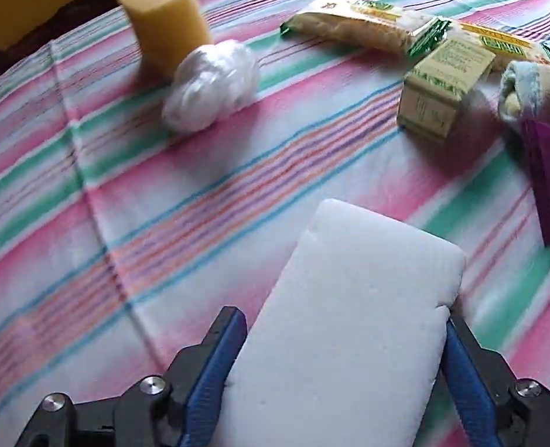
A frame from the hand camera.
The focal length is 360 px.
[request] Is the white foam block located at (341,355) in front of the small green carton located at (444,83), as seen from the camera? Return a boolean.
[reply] True
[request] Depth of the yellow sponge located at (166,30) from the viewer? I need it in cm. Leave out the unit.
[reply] 19.0
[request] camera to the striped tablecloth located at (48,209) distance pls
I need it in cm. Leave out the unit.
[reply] 16.8
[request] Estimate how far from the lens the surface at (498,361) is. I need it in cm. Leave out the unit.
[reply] 7.6
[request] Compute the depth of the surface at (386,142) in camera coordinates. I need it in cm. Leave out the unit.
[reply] 17.5
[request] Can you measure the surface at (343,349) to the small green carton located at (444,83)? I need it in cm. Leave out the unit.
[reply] 13.7
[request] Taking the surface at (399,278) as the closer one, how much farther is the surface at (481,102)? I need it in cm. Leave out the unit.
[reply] 7.9
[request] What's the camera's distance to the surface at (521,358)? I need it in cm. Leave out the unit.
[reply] 10.7
